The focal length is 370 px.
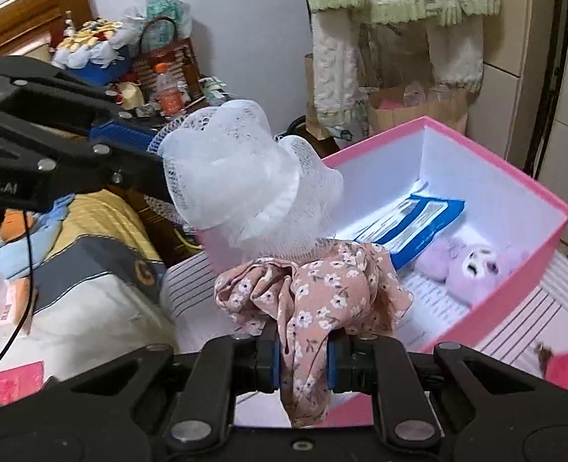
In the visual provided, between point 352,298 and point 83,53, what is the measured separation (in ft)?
3.56

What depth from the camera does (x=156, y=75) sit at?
3.185ft

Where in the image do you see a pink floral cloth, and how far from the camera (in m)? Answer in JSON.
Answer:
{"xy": [312, 286], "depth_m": 0.123}

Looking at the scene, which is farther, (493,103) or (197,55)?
(197,55)

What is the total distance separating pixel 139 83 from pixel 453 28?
99.4cm

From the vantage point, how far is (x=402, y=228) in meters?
0.40

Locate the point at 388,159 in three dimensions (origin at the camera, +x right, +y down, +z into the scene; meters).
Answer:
(0.117, -0.081, 0.412)

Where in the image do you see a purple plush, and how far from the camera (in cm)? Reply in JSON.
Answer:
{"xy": [475, 263], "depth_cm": 33.1}

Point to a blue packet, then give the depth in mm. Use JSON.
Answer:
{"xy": [414, 222], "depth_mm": 387}

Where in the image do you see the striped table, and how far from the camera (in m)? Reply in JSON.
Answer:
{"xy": [520, 331], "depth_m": 0.313}

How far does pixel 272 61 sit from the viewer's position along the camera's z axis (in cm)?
143.9

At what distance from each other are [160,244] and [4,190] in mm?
1086

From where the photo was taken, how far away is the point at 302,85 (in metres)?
1.57

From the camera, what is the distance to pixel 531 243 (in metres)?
0.33

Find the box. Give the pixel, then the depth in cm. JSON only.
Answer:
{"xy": [501, 291], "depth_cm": 24.4}

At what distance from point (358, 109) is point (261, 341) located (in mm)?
1098

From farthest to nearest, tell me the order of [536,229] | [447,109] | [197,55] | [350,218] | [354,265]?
[197,55]
[447,109]
[350,218]
[536,229]
[354,265]

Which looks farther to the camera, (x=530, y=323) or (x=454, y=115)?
(x=454, y=115)

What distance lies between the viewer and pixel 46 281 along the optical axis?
78.4 cm

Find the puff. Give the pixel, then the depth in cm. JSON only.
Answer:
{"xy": [246, 174], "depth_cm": 13.9}

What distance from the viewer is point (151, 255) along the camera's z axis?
1005 mm

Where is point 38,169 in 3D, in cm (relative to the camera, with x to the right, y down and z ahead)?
(-8.5, -2.1, 11.0)

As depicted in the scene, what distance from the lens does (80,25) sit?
951 millimetres
